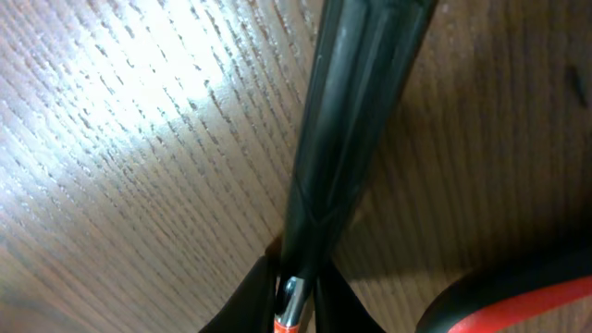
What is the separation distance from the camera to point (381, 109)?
0.063m

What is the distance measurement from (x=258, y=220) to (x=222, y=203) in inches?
0.44

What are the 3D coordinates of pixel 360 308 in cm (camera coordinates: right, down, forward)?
(1.3, 2.9, 6.2)

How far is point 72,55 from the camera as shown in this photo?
0.066 meters

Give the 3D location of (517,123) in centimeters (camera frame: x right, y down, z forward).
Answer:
(4.7, -0.9, 6.4)

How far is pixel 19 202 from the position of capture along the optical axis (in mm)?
92

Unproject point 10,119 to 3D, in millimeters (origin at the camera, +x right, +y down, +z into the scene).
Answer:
(-74, -12, 77)

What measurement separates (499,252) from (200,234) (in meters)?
0.087

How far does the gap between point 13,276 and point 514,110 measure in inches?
6.79

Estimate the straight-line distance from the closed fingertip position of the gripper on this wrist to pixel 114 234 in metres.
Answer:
0.060

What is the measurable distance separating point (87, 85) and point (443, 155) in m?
0.085

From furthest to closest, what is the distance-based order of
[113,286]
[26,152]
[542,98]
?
[113,286]
[26,152]
[542,98]

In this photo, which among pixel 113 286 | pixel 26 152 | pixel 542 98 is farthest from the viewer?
pixel 113 286

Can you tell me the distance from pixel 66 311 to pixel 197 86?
0.403 feet

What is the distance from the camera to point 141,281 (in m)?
0.108

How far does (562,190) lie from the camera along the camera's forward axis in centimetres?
7.1

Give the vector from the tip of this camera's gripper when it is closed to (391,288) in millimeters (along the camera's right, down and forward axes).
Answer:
(31, 5, 1)

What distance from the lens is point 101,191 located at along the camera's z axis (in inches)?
3.41

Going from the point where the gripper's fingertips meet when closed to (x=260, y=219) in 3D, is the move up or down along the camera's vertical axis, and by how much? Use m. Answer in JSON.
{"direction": "up", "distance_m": 0.019}

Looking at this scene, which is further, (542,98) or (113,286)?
(113,286)

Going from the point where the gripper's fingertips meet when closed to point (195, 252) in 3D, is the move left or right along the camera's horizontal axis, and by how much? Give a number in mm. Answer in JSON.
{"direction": "left", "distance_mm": 32}

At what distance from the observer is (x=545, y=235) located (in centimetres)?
7.9

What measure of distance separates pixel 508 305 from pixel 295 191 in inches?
2.55

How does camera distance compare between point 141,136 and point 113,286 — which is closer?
point 141,136

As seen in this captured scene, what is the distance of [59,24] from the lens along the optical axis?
6.3cm

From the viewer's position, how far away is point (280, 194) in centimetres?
8.1
